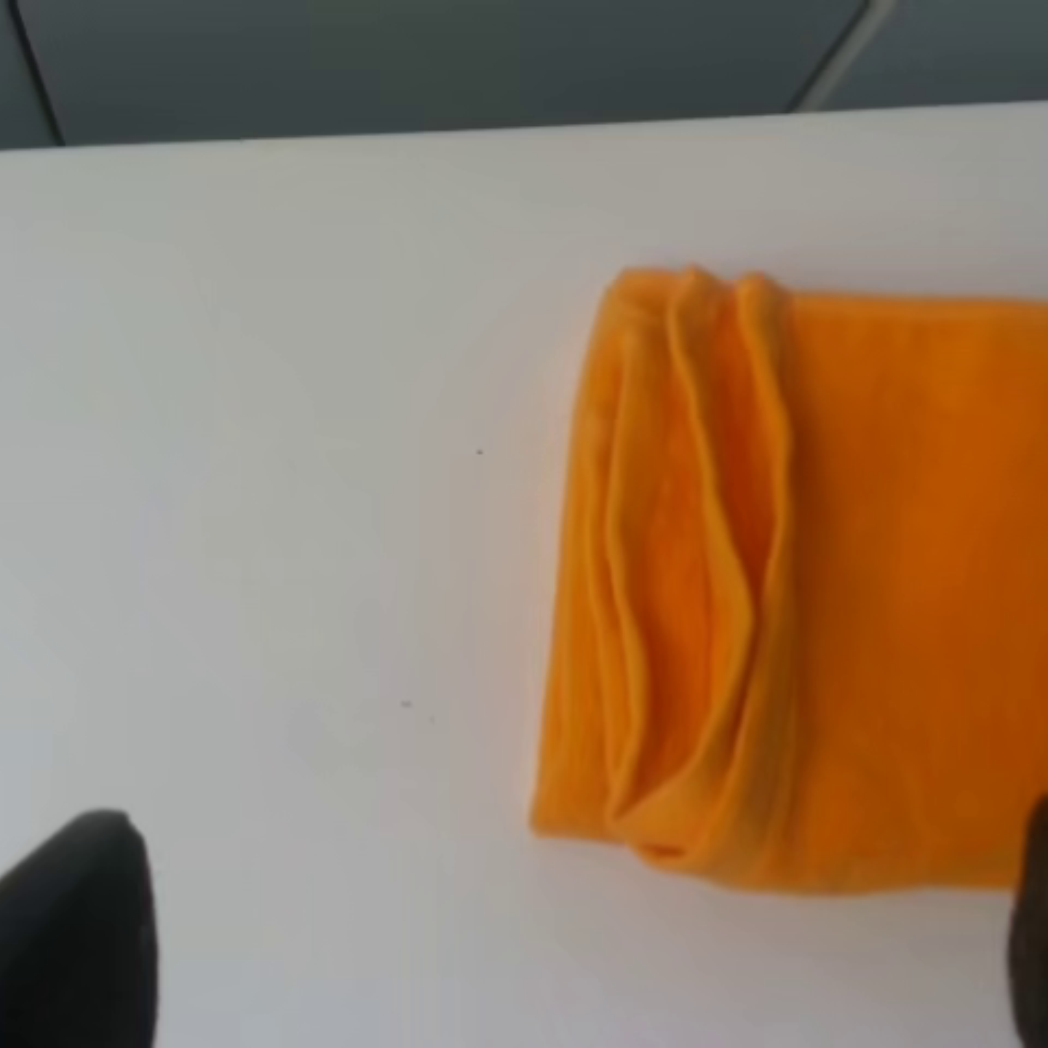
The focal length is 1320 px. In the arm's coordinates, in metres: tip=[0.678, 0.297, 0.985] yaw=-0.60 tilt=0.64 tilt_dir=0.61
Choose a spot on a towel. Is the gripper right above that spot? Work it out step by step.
Towel: pixel (859, 599)
Spot straight below the gripper: (307, 808)
Offset right in the picture ≈ 0.147 m
Offset up in the picture ≈ 0.056 m
Picture right, in the arm's axes = (cos(yaw), sin(yaw)) = (cos(-0.60), sin(-0.60)) = (0.825, -0.565)
Picture up, in the arm's axes = (-sin(yaw), cos(yaw)) = (0.565, 0.825)
Move = offset right × picture right + offset up × picture up = 0.147 × (0.825, -0.565) + 0.056 × (0.565, 0.825) = (0.153, -0.037) m
Goal = tip + move = (0.678, 0.297) + (0.153, -0.037) = (0.831, 0.260) m
Length of the move = √(0.153² + (-0.037)²) = 0.157 m
Lined up (within 0.02 m)? 0.157 ≥ 0.02, so no
